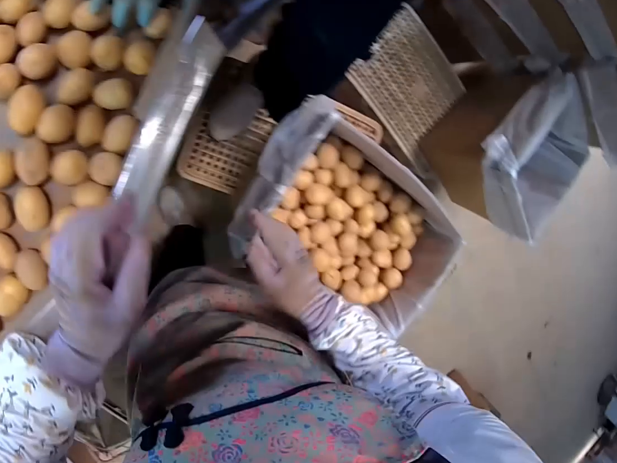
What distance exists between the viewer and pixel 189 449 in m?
0.212

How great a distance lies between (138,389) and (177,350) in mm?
89

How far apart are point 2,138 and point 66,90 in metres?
0.093

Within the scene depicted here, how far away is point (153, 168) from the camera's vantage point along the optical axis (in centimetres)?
28.3

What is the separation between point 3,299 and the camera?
273 mm

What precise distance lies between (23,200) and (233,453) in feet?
1.056

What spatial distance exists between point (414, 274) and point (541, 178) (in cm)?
54.1

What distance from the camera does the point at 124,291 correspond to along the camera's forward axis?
0.236 m

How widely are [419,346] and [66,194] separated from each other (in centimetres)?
186.9

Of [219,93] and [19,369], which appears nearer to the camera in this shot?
[19,369]

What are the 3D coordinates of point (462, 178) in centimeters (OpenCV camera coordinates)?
(53.4, -17.3, 109.2)

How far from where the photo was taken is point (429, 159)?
1.126m

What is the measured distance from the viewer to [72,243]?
0.694 feet

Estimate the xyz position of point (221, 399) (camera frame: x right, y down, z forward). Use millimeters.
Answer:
(-73, 151, 275)

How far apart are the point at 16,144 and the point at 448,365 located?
7.898ft

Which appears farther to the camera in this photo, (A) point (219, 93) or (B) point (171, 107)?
(A) point (219, 93)

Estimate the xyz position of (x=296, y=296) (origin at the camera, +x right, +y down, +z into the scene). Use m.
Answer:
(-0.015, 0.084, 0.439)

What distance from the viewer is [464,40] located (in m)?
1.086

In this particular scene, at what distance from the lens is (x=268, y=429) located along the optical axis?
23.0 cm

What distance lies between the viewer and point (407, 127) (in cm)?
106.5
